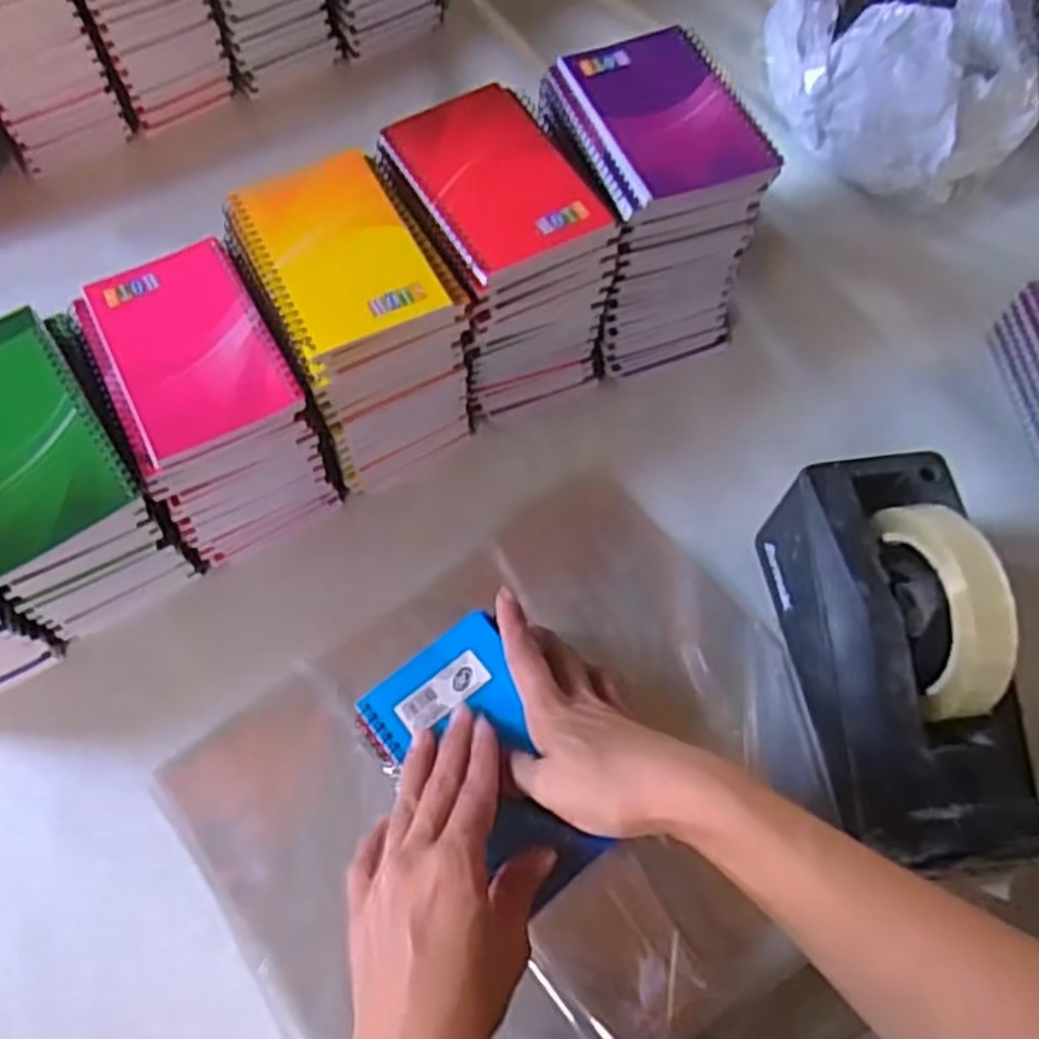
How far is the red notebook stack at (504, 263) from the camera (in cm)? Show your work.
Edge pixels: (460, 94), (572, 389)
Real span ≈ 20.0 cm
Apparent span = √((572 - 460)² + (389 - 94)²) = 316 px
Focal length ≈ 840 px
Distance from the camera = focal length × real span / apparent span = 840 × 20.0 / 316 = 53.2 cm
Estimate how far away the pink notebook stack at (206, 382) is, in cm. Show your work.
Edge pixels: (151, 260), (266, 541)
Real span ≈ 18.2 cm
Apparent span = √((266 - 151)² + (541 - 260)²) = 304 px
Distance from the camera = focal length × real span / apparent span = 840 × 18.2 / 304 = 50.3 cm
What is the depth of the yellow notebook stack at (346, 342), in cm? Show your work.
Edge pixels: (298, 169), (435, 456)
Real span ≈ 19.4 cm
Apparent span = √((435 - 298)² + (456 - 169)²) = 318 px
Distance from the camera = focal length × real span / apparent span = 840 × 19.4 / 318 = 51.2 cm
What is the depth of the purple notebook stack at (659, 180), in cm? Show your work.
Edge pixels: (639, 35), (715, 347)
Real span ≈ 20.8 cm
Apparent span = √((715 - 639)² + (347 - 35)²) = 321 px
Distance from the camera = focal length × real span / apparent span = 840 × 20.8 / 321 = 54.4 cm
